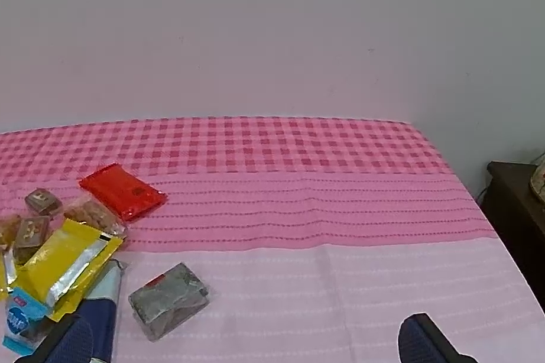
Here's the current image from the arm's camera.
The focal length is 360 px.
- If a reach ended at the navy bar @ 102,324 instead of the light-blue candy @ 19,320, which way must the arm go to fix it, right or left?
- Left.
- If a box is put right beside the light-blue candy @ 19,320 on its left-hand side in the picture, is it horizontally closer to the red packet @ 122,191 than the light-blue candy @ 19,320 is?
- No.
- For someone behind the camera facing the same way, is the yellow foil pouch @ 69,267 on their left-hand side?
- Yes.
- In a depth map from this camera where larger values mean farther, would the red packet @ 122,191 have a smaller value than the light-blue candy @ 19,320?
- No.
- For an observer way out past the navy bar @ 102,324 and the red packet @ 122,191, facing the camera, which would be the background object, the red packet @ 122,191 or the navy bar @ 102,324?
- The navy bar.
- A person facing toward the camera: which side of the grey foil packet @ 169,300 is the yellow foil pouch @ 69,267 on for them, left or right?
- Right.
